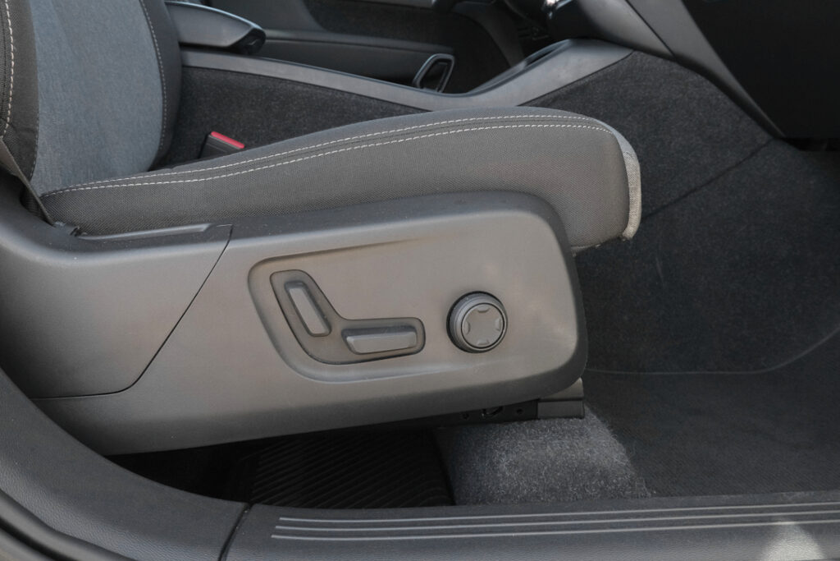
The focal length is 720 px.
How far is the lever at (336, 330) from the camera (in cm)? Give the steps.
Endpoints: (270, 283), (423, 346)
Actual span: about 12.9 cm
Span in pixels = sqrt((423 - 270)^2 + (346 - 283)^2) = 165 px
Depth = focal length * actual span / span in pixels = 720 * 12.9 / 165 = 56.3 cm
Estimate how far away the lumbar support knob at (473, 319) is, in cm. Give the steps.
Endpoints: (477, 292), (477, 352)
Actual span: about 4.7 cm
Span in pixels = 352 - 292 = 60 px
Depth = focal length * actual span / span in pixels = 720 * 4.7 / 60 = 56.4 cm
